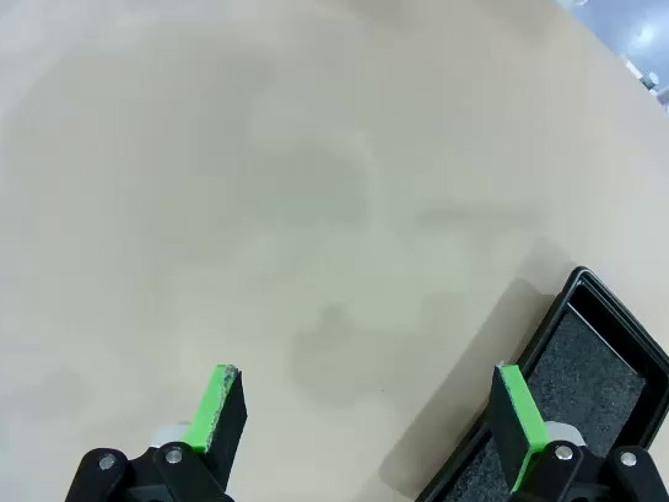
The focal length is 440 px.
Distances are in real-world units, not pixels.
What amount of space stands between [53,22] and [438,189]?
1.013ft

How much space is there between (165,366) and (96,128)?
15.5 cm

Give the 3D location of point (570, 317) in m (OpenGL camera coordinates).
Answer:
(0.152, -0.043, -0.255)

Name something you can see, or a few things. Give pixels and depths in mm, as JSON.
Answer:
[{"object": "black tray", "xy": [594, 365], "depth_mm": 251}]

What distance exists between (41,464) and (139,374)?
101 mm

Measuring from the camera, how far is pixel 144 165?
0.813ft

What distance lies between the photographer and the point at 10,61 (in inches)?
9.62

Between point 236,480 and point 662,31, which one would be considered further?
point 662,31

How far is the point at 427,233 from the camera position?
0.262 meters

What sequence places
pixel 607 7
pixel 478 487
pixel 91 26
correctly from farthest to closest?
pixel 607 7 > pixel 91 26 > pixel 478 487

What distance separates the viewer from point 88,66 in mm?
251

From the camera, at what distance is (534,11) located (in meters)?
0.301

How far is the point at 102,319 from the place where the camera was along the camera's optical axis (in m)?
0.233

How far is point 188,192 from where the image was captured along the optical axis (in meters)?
0.249

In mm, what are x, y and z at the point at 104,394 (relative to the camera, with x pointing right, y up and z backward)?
(-136, -84, -227)

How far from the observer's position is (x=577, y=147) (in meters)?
0.285

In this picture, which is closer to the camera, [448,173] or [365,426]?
[365,426]

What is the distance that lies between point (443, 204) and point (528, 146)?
0.265 ft
